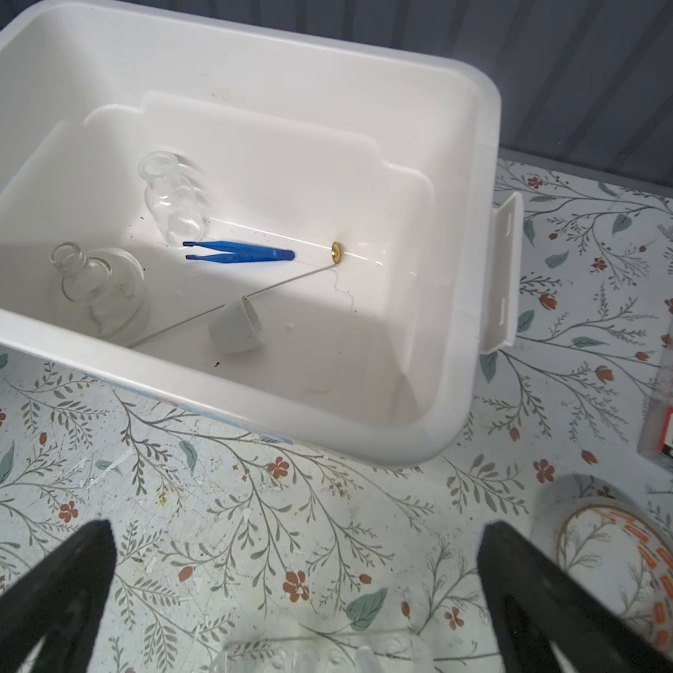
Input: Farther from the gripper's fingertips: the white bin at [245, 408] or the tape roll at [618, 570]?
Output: the tape roll
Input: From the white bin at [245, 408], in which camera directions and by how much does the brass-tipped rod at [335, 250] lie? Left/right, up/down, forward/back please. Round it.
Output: 6 cm to the right, then 10 cm up, then 23 cm forward
